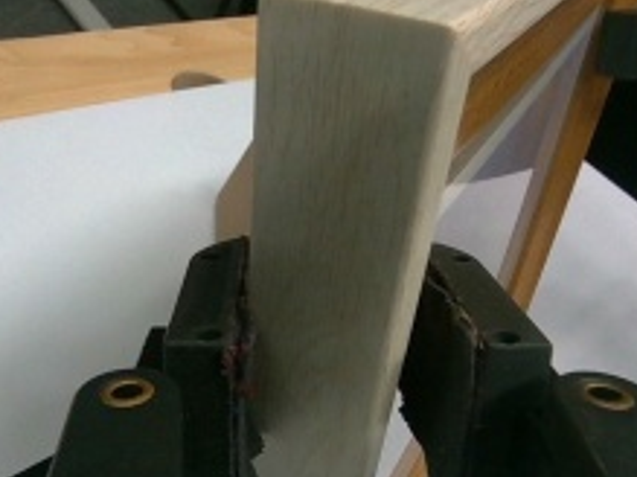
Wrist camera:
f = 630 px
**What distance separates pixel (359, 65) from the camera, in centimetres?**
6.7cm.

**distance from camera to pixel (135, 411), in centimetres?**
6.4cm.

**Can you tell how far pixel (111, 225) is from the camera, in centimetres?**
30.3cm.

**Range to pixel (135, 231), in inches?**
12.0in.

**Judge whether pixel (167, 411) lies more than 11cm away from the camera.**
No.

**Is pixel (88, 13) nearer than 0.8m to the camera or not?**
No.

